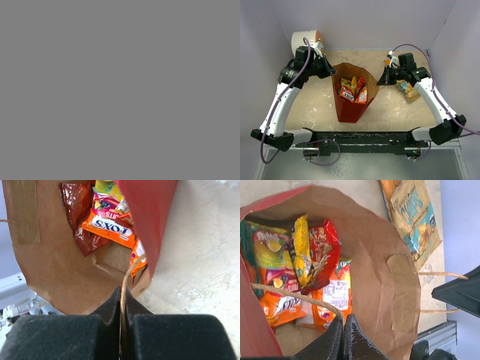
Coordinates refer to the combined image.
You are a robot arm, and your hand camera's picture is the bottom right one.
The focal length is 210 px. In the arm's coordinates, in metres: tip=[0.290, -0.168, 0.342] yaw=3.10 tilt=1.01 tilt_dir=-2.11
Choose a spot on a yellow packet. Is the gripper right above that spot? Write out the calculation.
Yellow packet: at (301, 253)
Going straight down, the gripper lands at: (268, 299)
Offset right in the picture ≈ 0.054 m
Offset up in the picture ≈ 0.072 m
Picture right, in the arm's axes = (cos(yaw), sin(yaw)) = (cos(3.10), sin(3.10)) = (-0.999, 0.042)
Picture up, in the arm's axes = (-sin(yaw), cos(yaw)) = (-0.042, -0.999)
Move = offset right * picture right + offset up * picture up = 0.054 * (-0.999, 0.042) + 0.072 * (-0.042, -0.999) = (-0.057, -0.070) m
Target = tip + move = (0.290, -0.168) + (-0.057, -0.070) = (0.233, -0.238) m
Distance to move = sqrt((-0.057)^2 + (-0.070)^2) = 0.090 m
Lined up (within 0.02 m)? 0.090 >= 0.02, so no
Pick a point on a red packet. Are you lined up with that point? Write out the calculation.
Red packet: at (325, 249)
Going straight down, the gripper lands at: (268, 299)
Offset right in the picture ≈ 0.100 m
Offset up in the picture ≈ 0.083 m
Picture right, in the arm's axes = (cos(yaw), sin(yaw)) = (cos(3.10), sin(3.10)) = (-0.999, 0.042)
Picture up, in the arm's axes = (-sin(yaw), cos(yaw)) = (-0.042, -0.999)
Move = offset right * picture right + offset up * picture up = 0.100 * (-0.999, 0.042) + 0.083 * (-0.042, -0.999) = (-0.103, -0.079) m
Target = tip + move = (0.290, -0.168) + (-0.103, -0.079) = (0.187, -0.247) m
Distance to move = sqrt((-0.103)^2 + (-0.079)^2) = 0.130 m
Lined up (within 0.02 m)? 0.130 >= 0.02, so no
